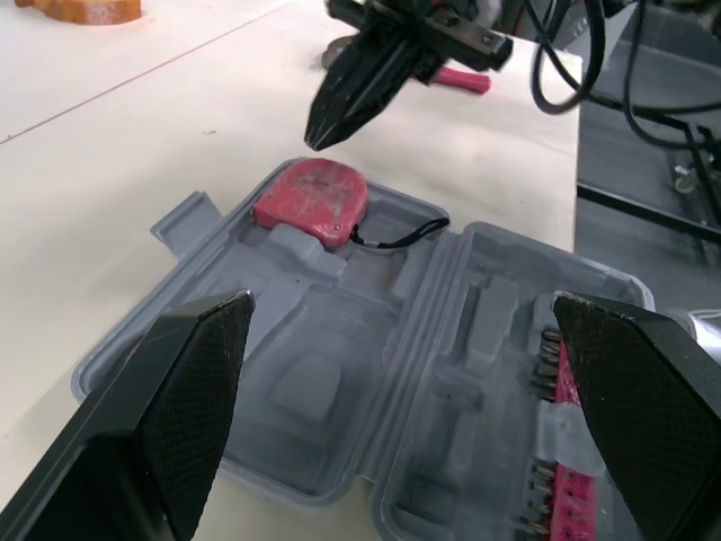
**Estimate how far from the lens the red tape measure seen at (311, 201) is. In cm, please.**
27.5 centimetres

**distance camera the spot at (514, 302)
In cm, please.**
25.2 centimetres

**How far away does the spot at (425, 219) sit from the point where this was shot (cm)?**
29.0 centimetres

**what is distance of the spot at (407, 432) to the camera
In cm, please.**
18.5 centimetres

